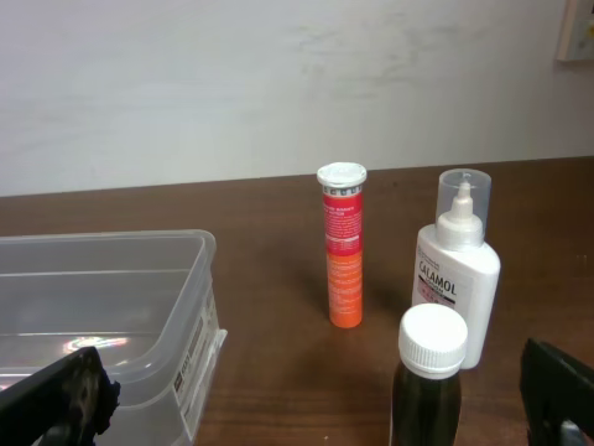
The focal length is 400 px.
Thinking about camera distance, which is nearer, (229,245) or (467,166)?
(229,245)

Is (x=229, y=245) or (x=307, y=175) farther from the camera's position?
(x=307, y=175)

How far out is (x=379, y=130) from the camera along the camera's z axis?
1.953 ft

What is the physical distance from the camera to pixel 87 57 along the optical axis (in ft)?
1.818

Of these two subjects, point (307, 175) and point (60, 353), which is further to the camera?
point (307, 175)

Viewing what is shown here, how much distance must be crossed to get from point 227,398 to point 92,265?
15.7 centimetres

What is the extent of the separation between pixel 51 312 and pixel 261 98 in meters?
0.380

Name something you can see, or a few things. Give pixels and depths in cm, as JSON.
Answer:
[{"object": "white Calamol bottle", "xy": [457, 273], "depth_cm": 24.9}, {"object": "white cap", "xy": [433, 338], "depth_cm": 17.4}, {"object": "orange tube", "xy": [344, 245], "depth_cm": 29.6}]

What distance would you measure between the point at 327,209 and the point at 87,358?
21.4 centimetres

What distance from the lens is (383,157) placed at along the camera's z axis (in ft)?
2.021

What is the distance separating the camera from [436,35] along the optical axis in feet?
1.740

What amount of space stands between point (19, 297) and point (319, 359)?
0.889 feet

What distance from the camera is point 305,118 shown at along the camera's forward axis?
589 millimetres

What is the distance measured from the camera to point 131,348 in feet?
1.097

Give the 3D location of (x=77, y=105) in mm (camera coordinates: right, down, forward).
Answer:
(-323, -173, 586)

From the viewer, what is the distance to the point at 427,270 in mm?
268

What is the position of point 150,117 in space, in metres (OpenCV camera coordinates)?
(-0.217, -0.157, 0.593)

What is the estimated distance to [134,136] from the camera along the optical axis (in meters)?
0.608
